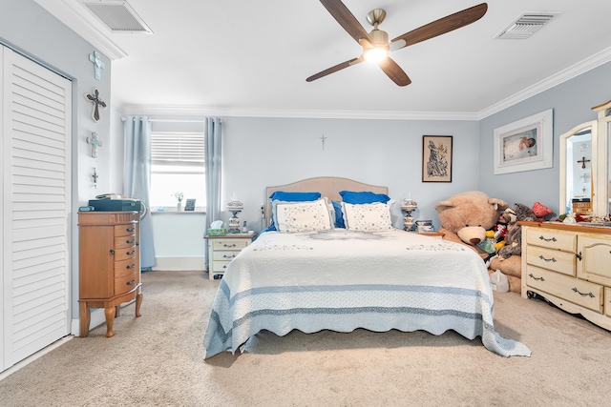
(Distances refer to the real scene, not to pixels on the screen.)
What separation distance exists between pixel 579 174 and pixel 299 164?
3326 mm

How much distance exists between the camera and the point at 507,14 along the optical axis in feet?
6.99

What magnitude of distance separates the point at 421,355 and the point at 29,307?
2.65m

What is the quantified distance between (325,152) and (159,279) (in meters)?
3.00

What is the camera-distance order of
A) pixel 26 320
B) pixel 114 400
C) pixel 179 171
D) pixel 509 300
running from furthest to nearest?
pixel 179 171, pixel 509 300, pixel 26 320, pixel 114 400

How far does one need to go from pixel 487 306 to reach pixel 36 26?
11.9 feet

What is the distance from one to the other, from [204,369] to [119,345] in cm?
78

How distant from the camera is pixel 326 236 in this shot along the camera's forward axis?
108 inches

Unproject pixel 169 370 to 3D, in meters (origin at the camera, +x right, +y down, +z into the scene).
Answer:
(-0.85, 1.04, 1.76)

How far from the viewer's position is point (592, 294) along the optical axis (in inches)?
93.1

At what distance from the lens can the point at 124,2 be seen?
6.59 feet

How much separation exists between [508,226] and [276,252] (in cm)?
327

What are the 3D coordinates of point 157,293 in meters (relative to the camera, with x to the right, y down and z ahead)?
(-1.71, 1.03, 3.25)

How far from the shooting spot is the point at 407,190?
14.8 feet

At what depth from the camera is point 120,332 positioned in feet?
7.46

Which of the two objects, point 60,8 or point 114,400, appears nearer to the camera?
point 114,400

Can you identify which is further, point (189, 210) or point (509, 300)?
point (189, 210)

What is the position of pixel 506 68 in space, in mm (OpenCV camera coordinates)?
(2140, -1444, 3006)

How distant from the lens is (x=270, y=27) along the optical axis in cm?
230

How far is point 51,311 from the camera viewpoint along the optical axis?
6.70 feet

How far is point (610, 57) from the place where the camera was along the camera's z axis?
2652 millimetres

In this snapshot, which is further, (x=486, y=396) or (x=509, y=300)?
(x=509, y=300)

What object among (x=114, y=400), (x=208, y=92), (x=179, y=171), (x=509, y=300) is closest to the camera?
(x=114, y=400)
